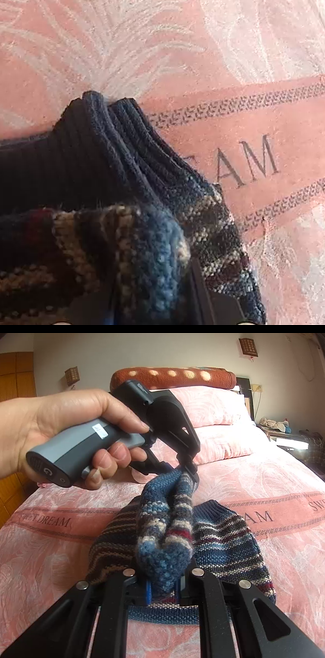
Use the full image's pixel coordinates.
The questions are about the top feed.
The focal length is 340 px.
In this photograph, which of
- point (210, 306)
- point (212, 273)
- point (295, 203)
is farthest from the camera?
point (295, 203)

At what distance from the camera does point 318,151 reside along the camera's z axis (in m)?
0.372

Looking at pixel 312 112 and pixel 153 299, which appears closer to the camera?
pixel 153 299

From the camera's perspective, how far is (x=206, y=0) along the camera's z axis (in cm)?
33.5

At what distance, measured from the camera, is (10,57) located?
0.778 ft

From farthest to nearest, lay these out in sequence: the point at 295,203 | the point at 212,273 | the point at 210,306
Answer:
1. the point at 295,203
2. the point at 212,273
3. the point at 210,306

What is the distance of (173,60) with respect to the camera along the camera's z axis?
30.0 centimetres

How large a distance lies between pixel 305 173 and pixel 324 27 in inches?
9.78

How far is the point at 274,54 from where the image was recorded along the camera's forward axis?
369 mm

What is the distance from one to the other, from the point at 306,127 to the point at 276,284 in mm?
184

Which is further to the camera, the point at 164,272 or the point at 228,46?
the point at 228,46

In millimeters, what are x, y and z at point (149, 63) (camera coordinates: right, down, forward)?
(-12, -88, 290)

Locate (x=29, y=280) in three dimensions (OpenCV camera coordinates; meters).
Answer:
(-0.062, 0.055, 0.142)

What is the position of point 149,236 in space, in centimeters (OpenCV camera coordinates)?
(-0.4, 2.3, 10.4)

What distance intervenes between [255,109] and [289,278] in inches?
6.97

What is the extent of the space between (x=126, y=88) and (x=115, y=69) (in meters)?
0.019

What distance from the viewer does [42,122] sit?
24.0 cm

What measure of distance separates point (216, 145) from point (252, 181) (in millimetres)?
50

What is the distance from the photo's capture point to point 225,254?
0.245m

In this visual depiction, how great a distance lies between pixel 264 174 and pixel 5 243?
0.822 feet

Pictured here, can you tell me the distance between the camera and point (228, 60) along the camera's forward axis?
0.330m

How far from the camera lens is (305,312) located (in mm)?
312

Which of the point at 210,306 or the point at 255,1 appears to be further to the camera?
the point at 255,1
